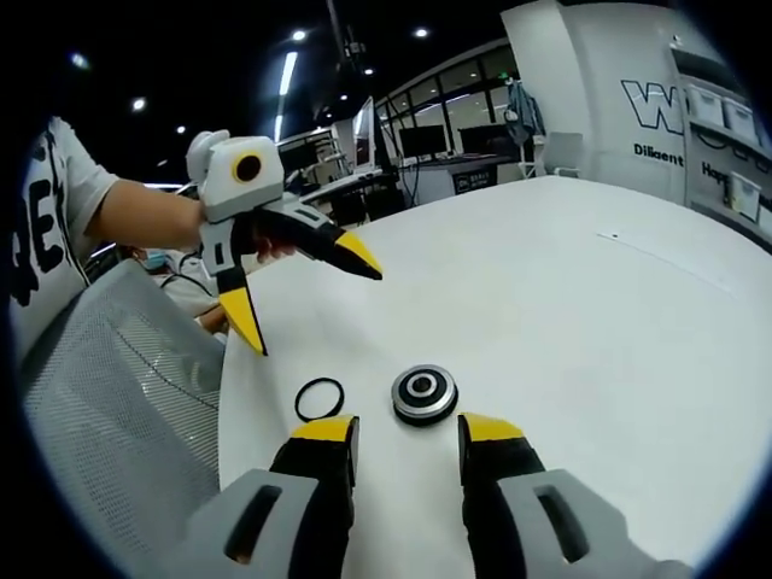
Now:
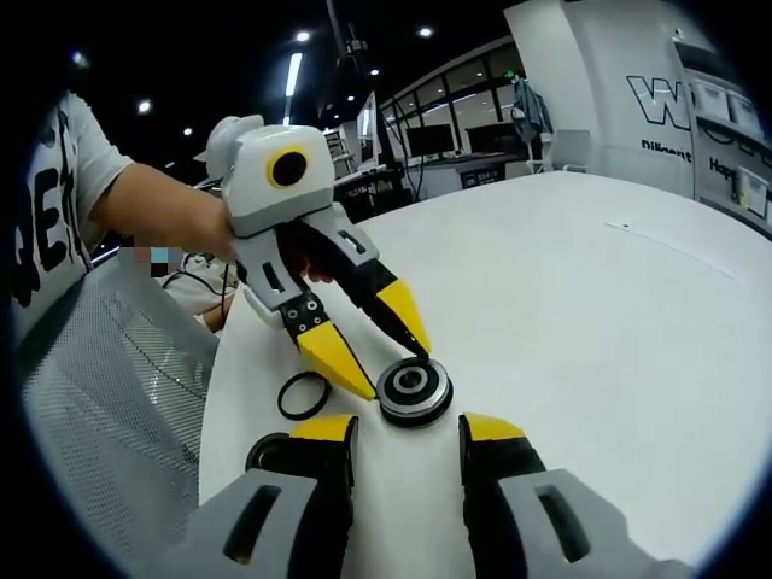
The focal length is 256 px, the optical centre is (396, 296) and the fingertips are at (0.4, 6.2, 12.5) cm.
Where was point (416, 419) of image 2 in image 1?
[425, 419]
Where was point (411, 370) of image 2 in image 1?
[422, 376]
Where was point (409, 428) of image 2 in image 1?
[417, 428]
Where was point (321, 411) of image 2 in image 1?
[335, 415]
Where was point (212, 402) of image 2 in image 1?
[227, 406]
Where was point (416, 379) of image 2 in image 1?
[427, 384]
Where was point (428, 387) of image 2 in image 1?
[438, 392]
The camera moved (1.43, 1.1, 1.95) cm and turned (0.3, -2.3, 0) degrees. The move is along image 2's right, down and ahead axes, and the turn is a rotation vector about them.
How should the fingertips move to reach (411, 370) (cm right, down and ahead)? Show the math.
Same point in image 1: (422, 376)
Lens distortion: small
Corrected for the turn = (422, 376) rotated by (-0.3, 2.3, 0) degrees = (432, 378)
Shift in x = 432 - 411 = 21 px
Pixels from centre = 432 - 396 = 36 px
Depth = (focal length × move right - pixels from centre × move ahead) / shift = (256 × 1.43 - 36 × 1.95) / 21 = (366.08 - 70.2) / 21 = 295.88 / 21 = 14.1 cm
Right of the camera ≈ 0.9 cm
Down from the camera ≈ 4.3 cm
From the fingertips = (right, down, depth) - fingertips = (0.9, 4.3, 14.1) - (0.4, 6.2, 12.5) = (0.5, -1.9, 1.6) cm
Between the fingers? no
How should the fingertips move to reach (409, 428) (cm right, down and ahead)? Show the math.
Same point in image 1: (417, 428)
Lens distortion: too large to triangulate
Estimated depth ≈ 13.1 cm
Right of the camera ≈ 0.7 cm
Down from the camera ≈ 7.5 cm
From the fingertips = (right, down, depth) - fingertips = (0.7, 7.5, 13.1) - (0.4, 6.2, 12.5) = (0.3, 1.3, 0.6) cm
Between the fingers? maybe
